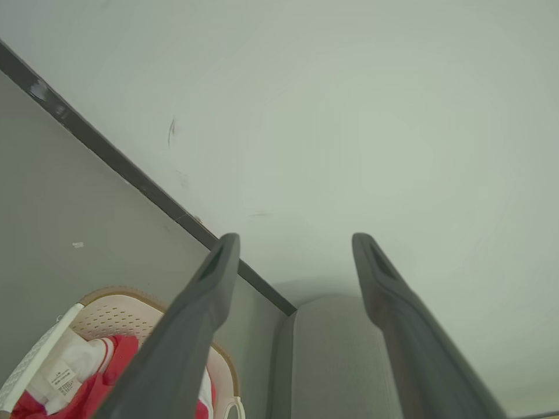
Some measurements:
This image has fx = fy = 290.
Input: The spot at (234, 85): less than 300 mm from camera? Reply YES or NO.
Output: NO
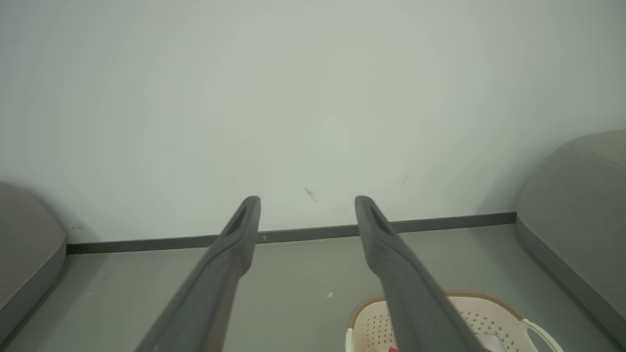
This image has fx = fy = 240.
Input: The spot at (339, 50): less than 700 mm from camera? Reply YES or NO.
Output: YES
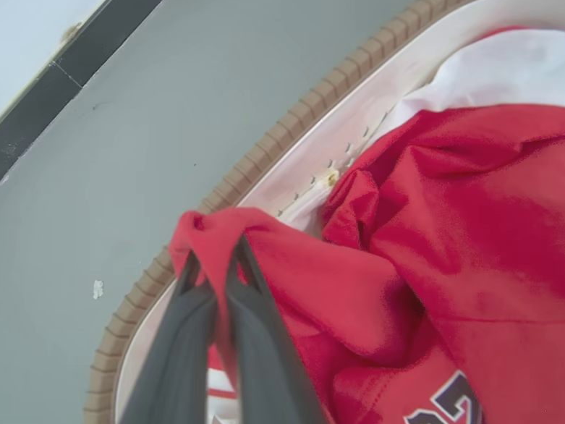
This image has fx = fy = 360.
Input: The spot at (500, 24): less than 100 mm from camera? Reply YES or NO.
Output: NO
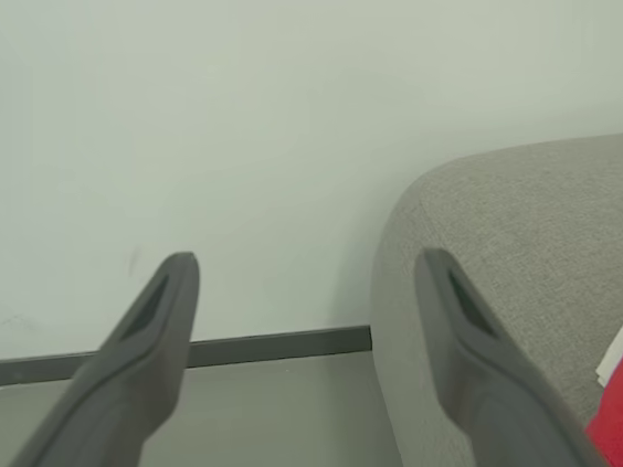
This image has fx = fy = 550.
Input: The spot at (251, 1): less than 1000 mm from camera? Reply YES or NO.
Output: YES
